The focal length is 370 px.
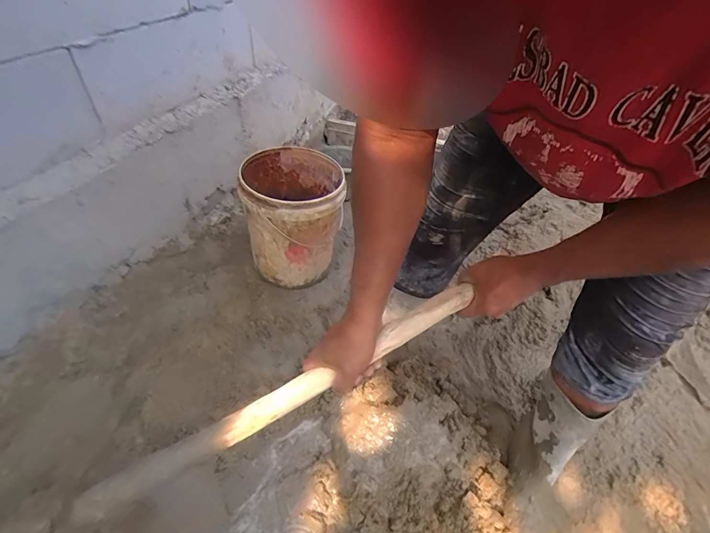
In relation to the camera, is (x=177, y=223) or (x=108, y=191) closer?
(x=108, y=191)

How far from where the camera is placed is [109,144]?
2.876ft

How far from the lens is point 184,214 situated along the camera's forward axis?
117.7 centimetres

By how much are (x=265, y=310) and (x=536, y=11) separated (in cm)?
101.1

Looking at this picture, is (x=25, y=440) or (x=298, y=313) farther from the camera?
(x=298, y=313)

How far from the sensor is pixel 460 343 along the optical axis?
1.108 metres

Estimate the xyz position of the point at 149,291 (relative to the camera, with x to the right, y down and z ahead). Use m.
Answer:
(-0.601, 0.072, 1.075)

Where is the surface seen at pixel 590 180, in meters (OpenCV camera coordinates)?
(0.210, -0.076, 0.328)

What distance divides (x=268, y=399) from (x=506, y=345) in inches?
30.73

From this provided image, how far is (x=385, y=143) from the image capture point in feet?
1.357

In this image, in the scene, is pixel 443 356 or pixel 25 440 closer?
pixel 25 440

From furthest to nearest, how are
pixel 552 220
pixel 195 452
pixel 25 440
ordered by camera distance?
pixel 552 220 → pixel 25 440 → pixel 195 452

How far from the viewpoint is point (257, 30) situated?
4.094ft

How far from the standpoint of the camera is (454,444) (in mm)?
827

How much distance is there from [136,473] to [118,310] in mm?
646

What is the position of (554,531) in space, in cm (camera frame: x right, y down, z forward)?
(43.7, 58.1, 80.6)

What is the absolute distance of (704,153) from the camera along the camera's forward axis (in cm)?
24.7

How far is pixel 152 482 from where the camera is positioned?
0.475 metres

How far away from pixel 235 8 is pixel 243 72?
0.174m

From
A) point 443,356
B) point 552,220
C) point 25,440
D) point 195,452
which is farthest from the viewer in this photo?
point 552,220

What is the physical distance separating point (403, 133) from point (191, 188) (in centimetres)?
94.3

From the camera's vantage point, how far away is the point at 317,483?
2.635 feet

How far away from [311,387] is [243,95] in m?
1.083
